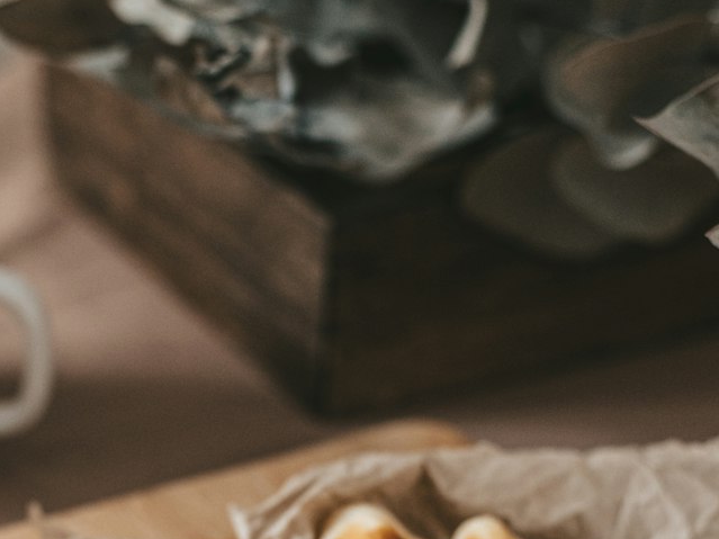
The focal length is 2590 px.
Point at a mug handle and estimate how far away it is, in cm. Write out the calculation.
Position in the image: (35, 352)
Edges: (6, 268), (18, 430)
Span in pixels = √((18 − 6)² + (430 − 268)²) = 162 px
True span ≈ 4.8 cm
Depth = focal length × true span ÷ span in pixels = 2590 × 4.8 ÷ 162 = 76.7 cm
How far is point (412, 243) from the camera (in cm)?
75.6
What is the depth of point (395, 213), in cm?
74.7
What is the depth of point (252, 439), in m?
0.79
